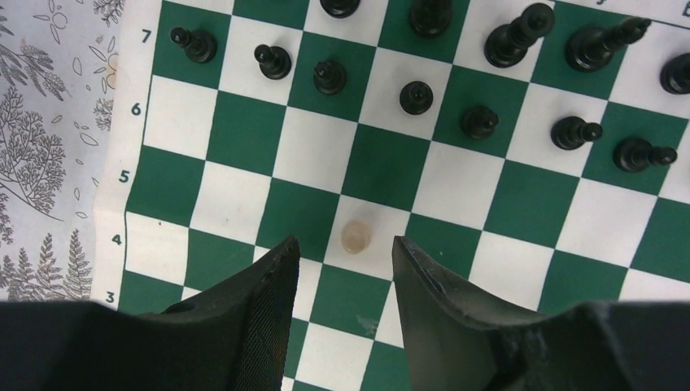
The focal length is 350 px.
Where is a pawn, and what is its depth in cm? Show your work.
Position in the image: (574, 132)
Endpoints: (553, 141), (594, 123)
Apparent size = √((594 − 553)² + (141 − 123)²) = 45 px
Actual size ≈ 2.0 cm
Distance = focal length × actual size ÷ apparent size = 350 × 2.0 ÷ 45 = 15.6 cm
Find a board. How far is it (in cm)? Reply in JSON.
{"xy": [252, 160], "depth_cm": 18.4}
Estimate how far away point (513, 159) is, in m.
0.170
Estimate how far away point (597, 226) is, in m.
0.171
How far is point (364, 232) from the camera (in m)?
0.181
